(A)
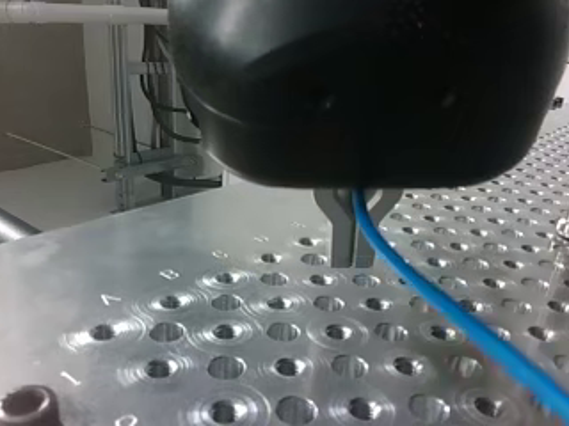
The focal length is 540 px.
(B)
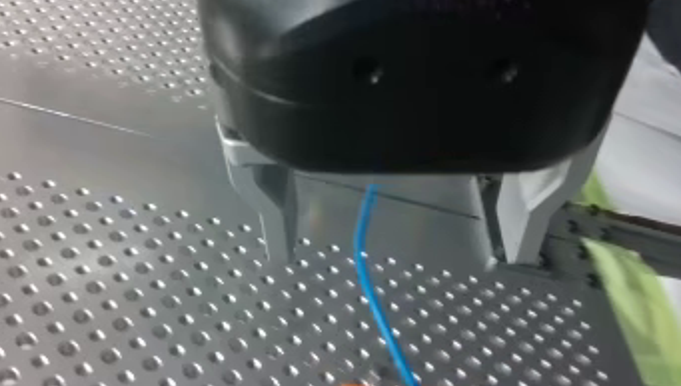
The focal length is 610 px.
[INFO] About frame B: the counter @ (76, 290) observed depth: 32.7 centimeters
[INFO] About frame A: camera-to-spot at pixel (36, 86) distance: 229.7 centimeters
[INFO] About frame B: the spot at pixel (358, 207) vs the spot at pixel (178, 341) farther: the spot at pixel (358, 207)
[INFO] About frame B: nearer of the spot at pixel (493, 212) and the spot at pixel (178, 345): the spot at pixel (178, 345)
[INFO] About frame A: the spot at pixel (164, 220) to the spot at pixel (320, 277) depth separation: 3.0 centimeters
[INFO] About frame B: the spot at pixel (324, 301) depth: 36.6 centimeters
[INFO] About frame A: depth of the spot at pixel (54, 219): 185.9 centimeters
